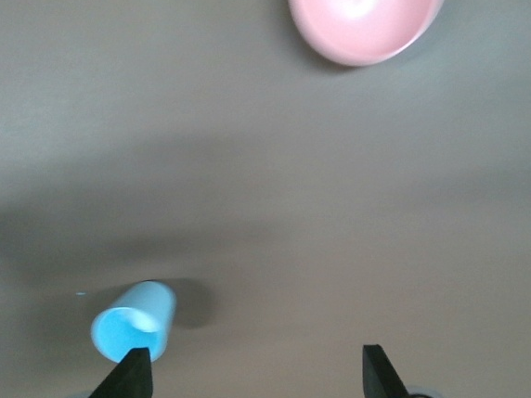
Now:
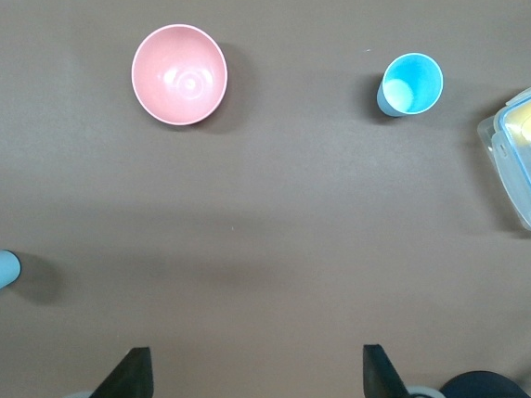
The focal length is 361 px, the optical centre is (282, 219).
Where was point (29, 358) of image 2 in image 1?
[207, 389]
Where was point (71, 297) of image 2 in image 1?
[241, 317]
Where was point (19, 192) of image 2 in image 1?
[145, 210]
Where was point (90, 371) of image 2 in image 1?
[280, 387]
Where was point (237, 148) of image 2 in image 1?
[430, 84]
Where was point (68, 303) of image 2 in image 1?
[239, 325]
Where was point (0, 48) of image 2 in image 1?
[67, 17]
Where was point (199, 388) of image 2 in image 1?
[408, 378]
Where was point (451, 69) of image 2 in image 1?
out of view
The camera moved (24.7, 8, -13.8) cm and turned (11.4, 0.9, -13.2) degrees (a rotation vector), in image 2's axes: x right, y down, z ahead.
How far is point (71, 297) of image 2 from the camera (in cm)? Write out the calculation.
Match in image 1: (241, 317)
Lens distortion: small
With the camera's turn undone = (241, 317) rotated by (-11.4, -0.9, 13.2) degrees = (200, 385)
Parallax in x = 200 - 71 = 129 px
Pixels from centre = 200 - 282 = -82 px
Depth = (focal length * move right - pixels from centre * move ahead) / parallax = (361 * 24.7 - (-82) * (-13.8)) / 129 = (8916.7 - 1131.6) / 129 = 7785.1 / 129 = 60.3 cm
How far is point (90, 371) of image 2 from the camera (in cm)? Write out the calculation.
Match in image 1: (280, 387)
Lens distortion: small
With the camera's turn undone = (280, 387) rotated by (-11.4, -0.9, 13.2) degrees = (222, 478)
Parallax in x = 222 - 90 = 132 px
Pixels from centre = 222 - 282 = -60 px
Depth = (focal length * move right - pixels from centre * move ahead) / parallax = (361 * 24.7 - (-60) * (-13.8)) / 132 = (8916.7 - 828) / 132 = 8088.7 / 132 = 61.3 cm
